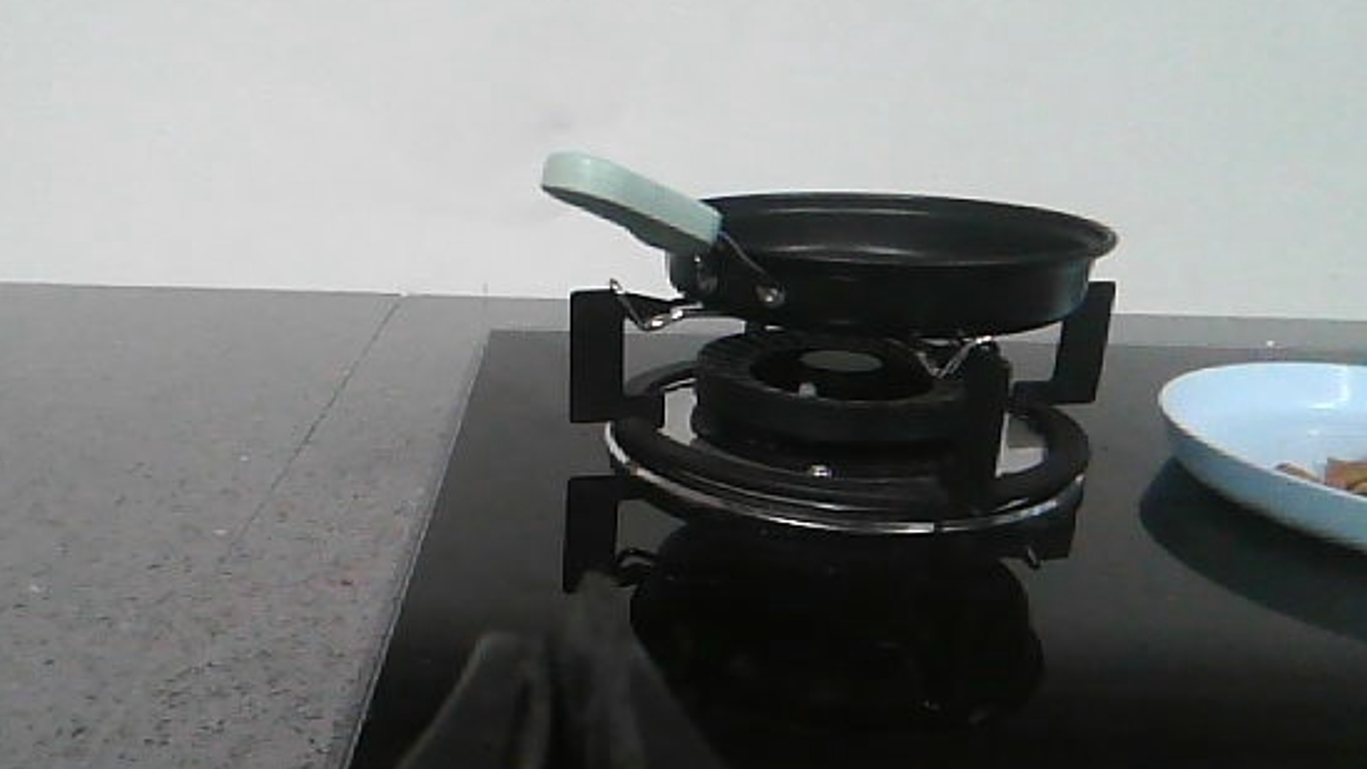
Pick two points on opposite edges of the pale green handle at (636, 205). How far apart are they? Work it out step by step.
Physical span ≈ 5.9 cm
Endpoints: (546, 165), (719, 243)
Span in pixels = √((719 − 546)² + (243 − 165)²) = 190 px
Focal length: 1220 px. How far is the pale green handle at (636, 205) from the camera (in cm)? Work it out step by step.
Distance from the camera = focal length × physical span / span in pixels = 1220 × 5.9 / 190 = 37.9 cm
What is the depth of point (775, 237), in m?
0.523
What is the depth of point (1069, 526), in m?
0.410
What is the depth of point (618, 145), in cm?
70.6
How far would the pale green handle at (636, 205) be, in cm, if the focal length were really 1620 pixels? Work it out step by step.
Distance from the camera = focal length × physical span / span in pixels = 1620 × 5.9 / 190 = 50.3 cm
